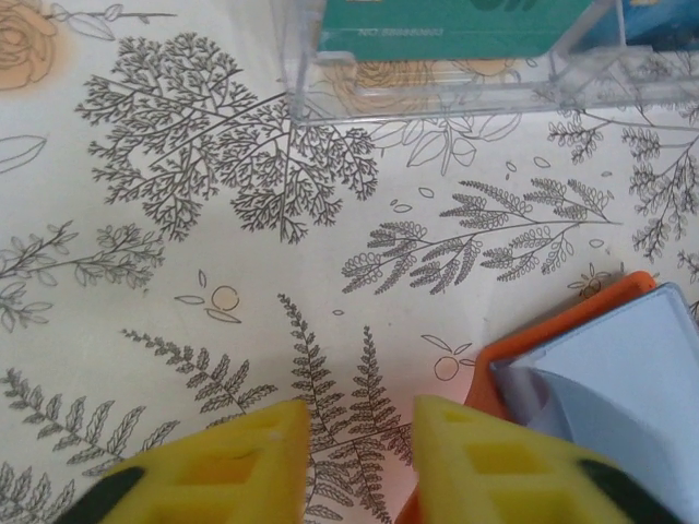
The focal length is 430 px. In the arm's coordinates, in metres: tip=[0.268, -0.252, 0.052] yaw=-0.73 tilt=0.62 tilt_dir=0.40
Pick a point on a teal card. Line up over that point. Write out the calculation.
Teal card: pixel (453, 26)
Spot straight below the gripper: (325, 388)
Gap right in the image: about 0.037 m
Gap up in the image: about 0.109 m
Image right, in the arm's axes = (cos(yaw), sin(yaw)) = (cos(-0.73), sin(-0.73)) = (0.745, -0.667)
Image up, in the arm's axes = (-sin(yaw), cos(yaw)) = (0.667, 0.745)
Move = gap right * image right + gap up * image up = 0.037 * (0.745, -0.667) + 0.109 * (0.667, 0.745) = (0.100, 0.057) m
Target = tip + move = (0.268, -0.252) + (0.100, 0.057) = (0.368, -0.195) m
Distance to move = sqrt(0.100^2 + 0.057^2) = 0.115 m
Lined up before the move (within 0.02 m)? 0.115 >= 0.02, so no
